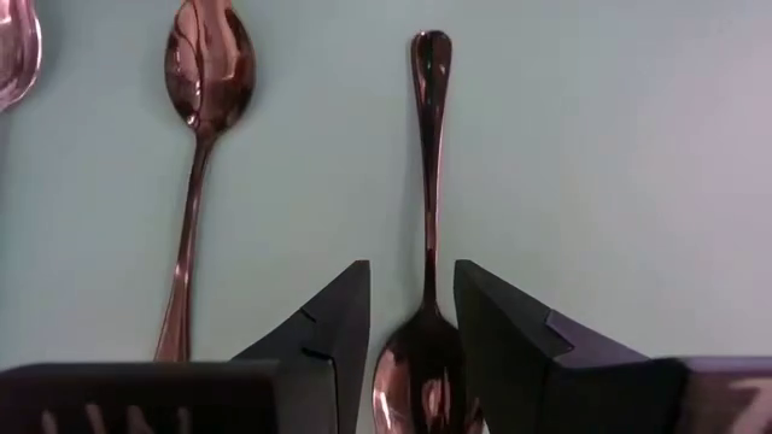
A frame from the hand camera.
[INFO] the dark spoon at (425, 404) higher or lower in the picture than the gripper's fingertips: lower
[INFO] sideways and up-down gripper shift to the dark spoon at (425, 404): right by 0.4 cm; down by 5.3 cm
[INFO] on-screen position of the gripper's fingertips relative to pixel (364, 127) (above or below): below
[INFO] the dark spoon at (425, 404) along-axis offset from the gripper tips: 0.9 cm
